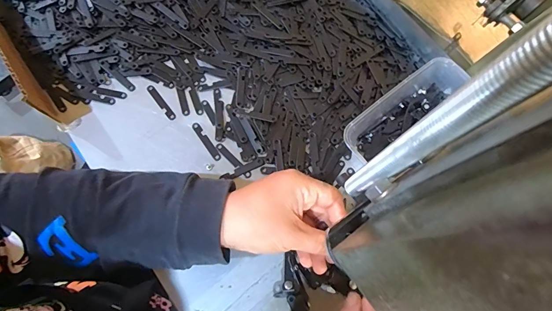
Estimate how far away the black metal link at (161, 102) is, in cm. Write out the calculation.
Opposite edges: (148, 86), (174, 119)
Physical span ≈ 4.9 cm
Apparent span = √((174 − 148)² + (119 − 86)²) = 42 px
Focal length ≈ 340 px
Depth = focal length × physical span / apparent span = 340 × 4.9 / 42 = 39.7 cm
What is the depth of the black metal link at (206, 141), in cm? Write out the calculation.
Opposite edges: (193, 123), (219, 160)
Physical span ≈ 5.1 cm
Apparent span = √((219 − 193)² + (160 − 123)²) = 45 px
Depth = focal length × physical span / apparent span = 340 × 5.1 / 45 = 38.5 cm
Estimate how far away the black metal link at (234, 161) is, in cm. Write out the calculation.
Opposite edges: (217, 144), (246, 173)
Physical span ≈ 4.6 cm
Apparent span = √((246 − 217)² + (173 − 144)²) = 41 px
Depth = focal length × physical span / apparent span = 340 × 4.6 / 41 = 38.1 cm
